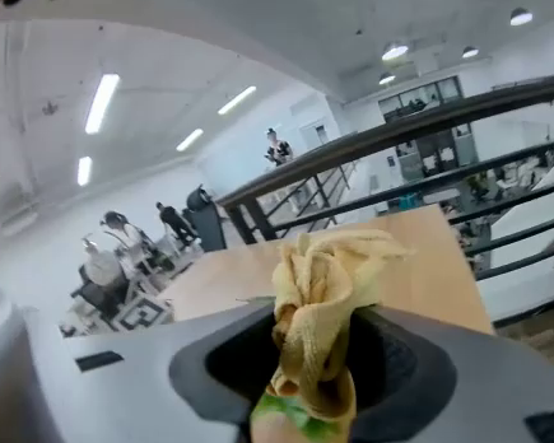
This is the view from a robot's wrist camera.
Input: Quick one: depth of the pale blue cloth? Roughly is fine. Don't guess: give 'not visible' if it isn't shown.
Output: not visible
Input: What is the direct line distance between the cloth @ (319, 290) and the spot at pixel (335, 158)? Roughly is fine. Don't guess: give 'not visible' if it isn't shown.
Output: 0.6 m
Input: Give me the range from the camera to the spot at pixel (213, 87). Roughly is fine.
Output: 4.4 m
